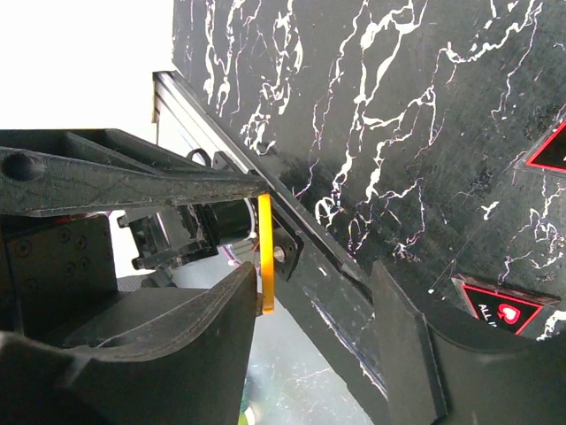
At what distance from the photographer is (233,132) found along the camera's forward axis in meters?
0.501

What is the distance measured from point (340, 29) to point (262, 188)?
0.731 feet

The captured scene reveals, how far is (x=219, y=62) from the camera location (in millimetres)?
485

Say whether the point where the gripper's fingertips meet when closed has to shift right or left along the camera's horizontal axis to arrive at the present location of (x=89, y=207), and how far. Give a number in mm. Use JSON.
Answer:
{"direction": "left", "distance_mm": 74}

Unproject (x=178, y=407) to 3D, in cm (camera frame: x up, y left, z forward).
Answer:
(-3.3, 1.8, 6.6)

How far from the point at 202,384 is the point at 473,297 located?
0.243 m

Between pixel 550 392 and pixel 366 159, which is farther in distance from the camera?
pixel 366 159

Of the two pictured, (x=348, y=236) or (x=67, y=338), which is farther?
(x=348, y=236)

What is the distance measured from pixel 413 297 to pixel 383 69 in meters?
0.239

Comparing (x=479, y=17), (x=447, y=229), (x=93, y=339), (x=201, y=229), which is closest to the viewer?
(x=93, y=339)

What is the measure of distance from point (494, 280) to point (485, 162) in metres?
0.083

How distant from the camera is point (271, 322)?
0.545 m

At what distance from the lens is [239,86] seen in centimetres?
46.1

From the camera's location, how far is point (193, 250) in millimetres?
411

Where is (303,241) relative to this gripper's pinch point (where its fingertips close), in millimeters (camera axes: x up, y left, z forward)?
(-12, -12, 289)

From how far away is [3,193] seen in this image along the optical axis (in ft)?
0.378

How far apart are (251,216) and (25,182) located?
0.362 meters

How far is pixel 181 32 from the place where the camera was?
54.7cm

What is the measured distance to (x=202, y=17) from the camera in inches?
19.41

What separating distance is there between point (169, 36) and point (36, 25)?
0.525 feet

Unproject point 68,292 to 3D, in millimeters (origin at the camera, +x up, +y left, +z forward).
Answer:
(-33, 88, 166)

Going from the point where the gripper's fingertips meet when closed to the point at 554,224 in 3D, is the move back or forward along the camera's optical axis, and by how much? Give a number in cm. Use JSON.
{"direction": "forward", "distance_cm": 6.7}

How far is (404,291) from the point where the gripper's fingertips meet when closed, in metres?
0.052

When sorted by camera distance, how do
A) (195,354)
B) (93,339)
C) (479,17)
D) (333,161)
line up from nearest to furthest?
(195,354) < (93,339) < (479,17) < (333,161)

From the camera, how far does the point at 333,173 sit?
36.4cm

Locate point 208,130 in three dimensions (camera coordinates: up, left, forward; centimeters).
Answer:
(11.6, 10.4, 55.5)

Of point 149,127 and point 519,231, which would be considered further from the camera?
point 149,127
